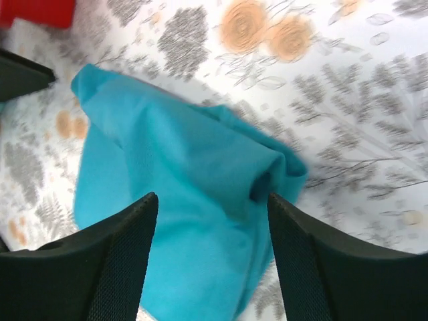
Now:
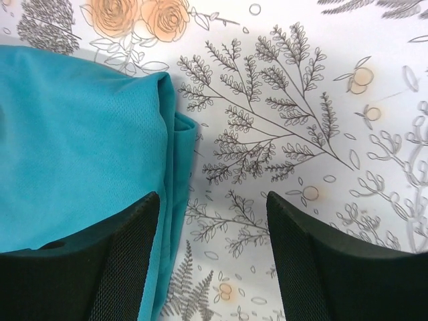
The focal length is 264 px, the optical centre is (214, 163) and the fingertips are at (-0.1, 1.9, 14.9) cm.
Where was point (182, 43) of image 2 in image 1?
[300, 64]
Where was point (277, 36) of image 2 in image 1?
[398, 66]
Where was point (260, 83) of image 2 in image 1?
[373, 107]
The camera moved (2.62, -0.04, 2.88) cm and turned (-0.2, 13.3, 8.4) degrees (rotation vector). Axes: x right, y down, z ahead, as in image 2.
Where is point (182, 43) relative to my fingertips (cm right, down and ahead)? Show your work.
Same point in image 1: (300, 64)
Lens distortion: small
Corrected for the turn = (300, 64) rotated by (0.2, -13.3, -8.4) degrees = (222, 60)
Shift in x = 222 − 182 = 40 px
Pixels from centre = 222 − 214 = 8 px
Depth = (focal length × move right − pixels from centre × move ahead) ÷ shift = (264 × 2.62 − 8 × 2.88) ÷ 40 = (691.68 − 23.04) ÷ 40 = 668.64 ÷ 40 = 16.7 cm
Right of the camera = (x − centre x) × depth ÷ focal length = (182 − 214) × 16.7 ÷ 264 = -2.0 cm
Down from the camera = (y − centre y) × depth ÷ focal length = (43 − 163) × 16.7 ÷ 264 = -7.6 cm
Offset = (right, down, depth) − fingertips = (-2.0, -7.6, 16.7) − (-0.1, 1.9, 14.9) = (-1.9, -9.5, 1.8) cm
Is that point where the fingertips would close? no
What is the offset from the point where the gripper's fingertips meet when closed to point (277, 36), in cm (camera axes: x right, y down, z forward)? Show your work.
Same point in image 1: (398, 66)
Lens distortion: small
Corrected for the turn = (398, 66) rotated by (0.2, -13.3, -8.4) degrees = (305, 57)
Shift in x = 305 − 277 = 28 px
Pixels from centre = 305 − 214 = 91 px
Depth = (focal length × move right − pixels from centre × move ahead) ÷ shift = (264 × 2.62 − 91 × 2.88) ÷ 28 = (691.68 − 262.08) ÷ 28 = 429.6 ÷ 28 = 15.3 cm
Right of the camera ≈ 3.8 cm
Down from the camera ≈ -7.5 cm
Offset = (right, down, depth) − fingertips = (3.8, -7.5, 15.3) − (-0.1, 1.9, 14.9) = (3.9, -9.4, 0.4) cm
Is that point where the fingertips would close? no
